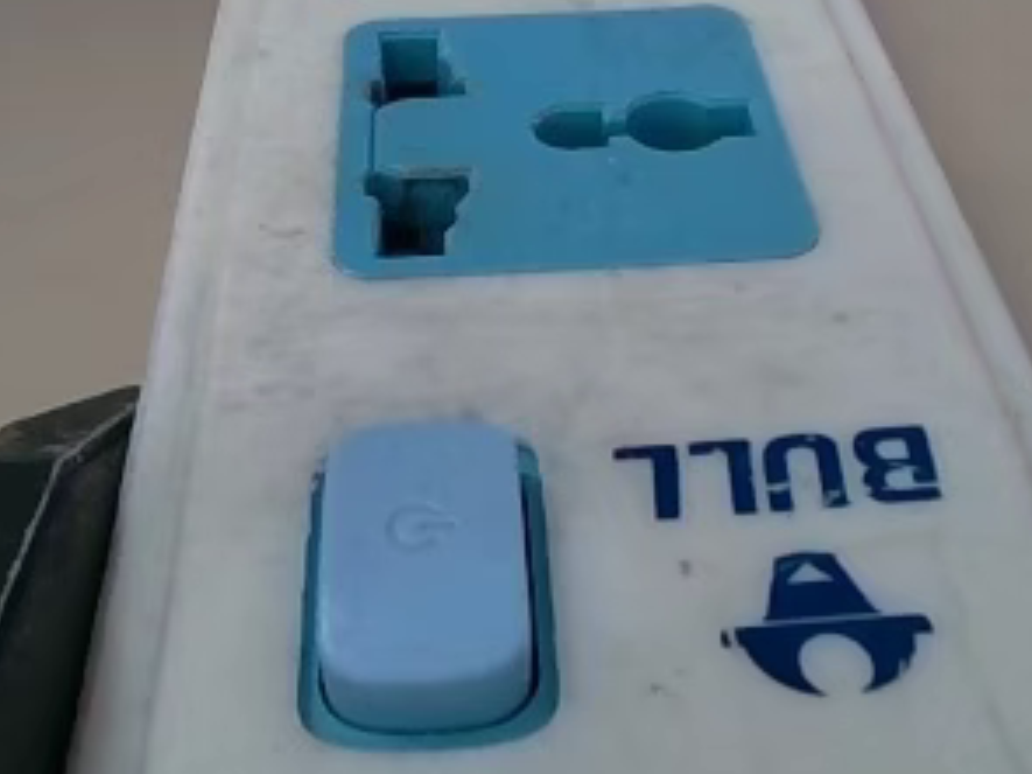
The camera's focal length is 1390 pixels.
> Measure the width of the pale blue switch from the image. Report lengths in inches.
~0.4 inches
> What's the camera depth reading for the pale blue switch? Report lengths in inches.
~2.7 inches
> At what distance from the camera does the white power strip at (x=844, y=709) appear? Report lengths in inches.
~2.7 inches
